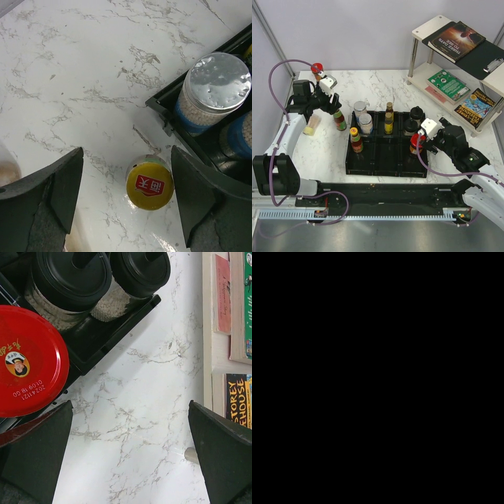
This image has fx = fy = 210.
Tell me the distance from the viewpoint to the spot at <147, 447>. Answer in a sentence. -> The distance from the camera to the spot at <147, 447> is 0.329 metres.
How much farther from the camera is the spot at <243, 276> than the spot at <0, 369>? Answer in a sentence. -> The depth of the spot at <243, 276> exceeds that of the spot at <0, 369> by 0.207 metres.
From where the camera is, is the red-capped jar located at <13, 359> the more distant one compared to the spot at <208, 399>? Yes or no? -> No.
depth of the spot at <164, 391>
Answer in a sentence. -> The camera's distance to the spot at <164, 391> comes out to 0.351 metres.
